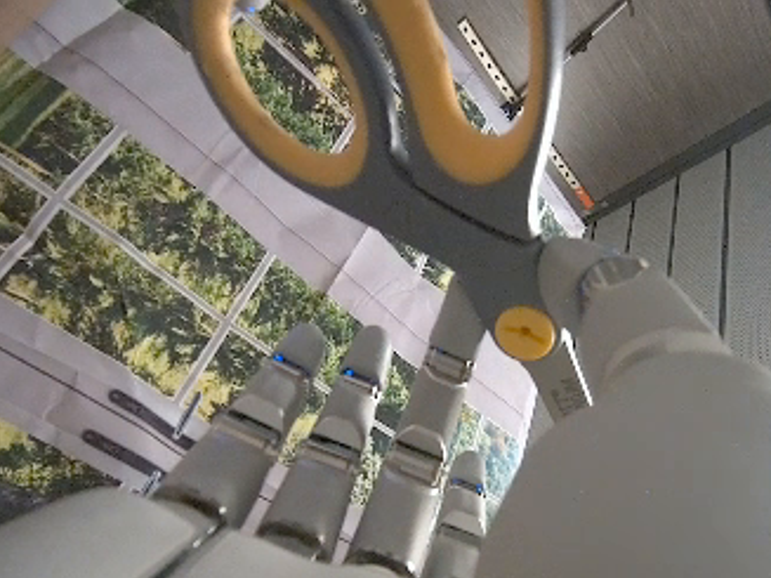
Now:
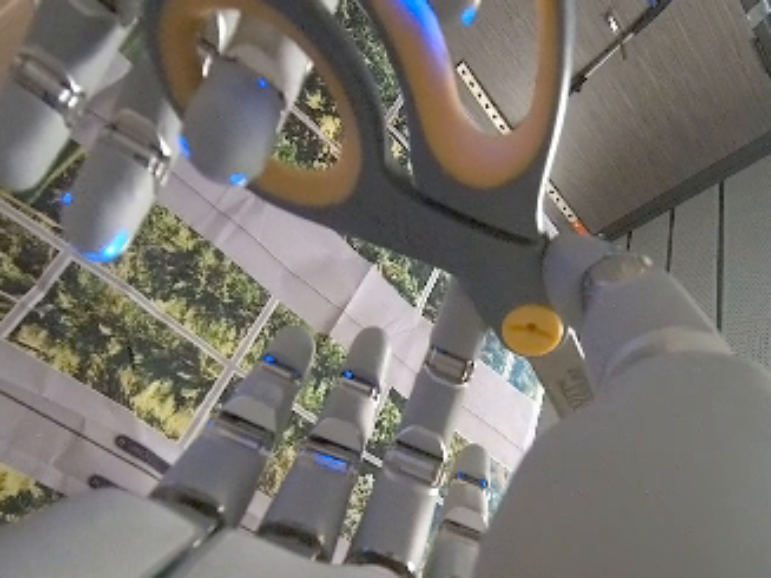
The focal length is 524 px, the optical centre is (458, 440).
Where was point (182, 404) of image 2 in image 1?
[177, 360]
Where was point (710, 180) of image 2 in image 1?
[717, 146]
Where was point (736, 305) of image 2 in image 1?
[741, 274]
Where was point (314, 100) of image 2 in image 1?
[310, 48]
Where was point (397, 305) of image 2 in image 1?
[396, 264]
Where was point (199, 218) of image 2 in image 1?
[191, 168]
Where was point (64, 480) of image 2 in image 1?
[58, 434]
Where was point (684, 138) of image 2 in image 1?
[692, 100]
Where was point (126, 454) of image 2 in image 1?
[120, 409]
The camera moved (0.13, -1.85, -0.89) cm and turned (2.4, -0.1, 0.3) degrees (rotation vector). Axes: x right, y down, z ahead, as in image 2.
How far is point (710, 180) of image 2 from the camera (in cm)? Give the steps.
Same point in image 1: (717, 146)
Lens distortion: small, but non-square pixels can throw off triangulation
Estimated depth ≈ 203.6 cm
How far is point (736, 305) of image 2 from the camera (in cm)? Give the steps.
Same point in image 1: (741, 274)
Lens distortion: small, but non-square pixels can throw off triangulation
Estimated depth ≈ 171.4 cm
